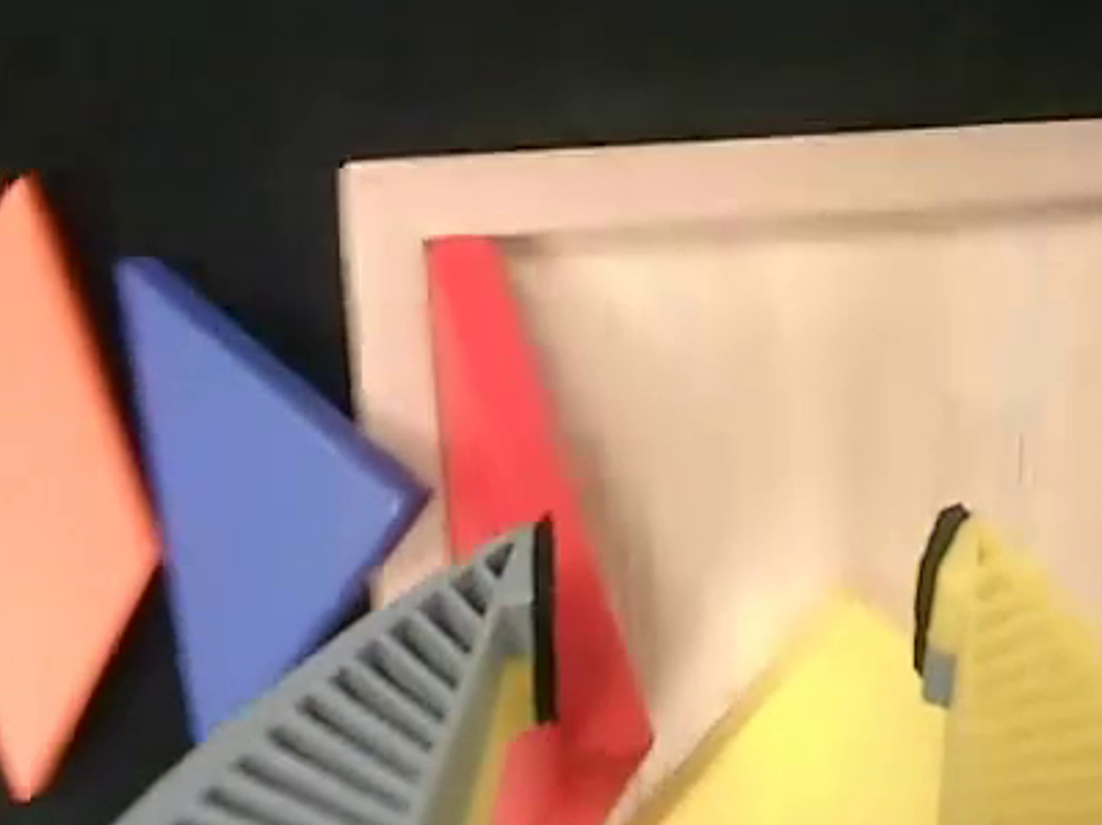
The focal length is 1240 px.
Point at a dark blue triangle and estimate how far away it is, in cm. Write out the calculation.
Pixel: (249, 486)
Opposite edges: (156, 501), (390, 460)
Apparent size = sqrt((390 - 156)^2 + (501 - 460)^2) = 238 px
True size: about 3.0 cm
Depth = focal length * true size / apparent size = 1240 * 3.0 / 238 = 15.6 cm
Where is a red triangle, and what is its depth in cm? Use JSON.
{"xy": [498, 404], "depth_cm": 16.0}
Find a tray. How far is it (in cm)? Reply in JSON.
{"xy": [788, 172], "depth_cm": 17.0}
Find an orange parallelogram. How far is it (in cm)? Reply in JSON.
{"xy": [17, 481], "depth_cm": 15.4}
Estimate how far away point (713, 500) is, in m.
0.174
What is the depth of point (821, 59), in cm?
17.2
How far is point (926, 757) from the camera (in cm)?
17.7
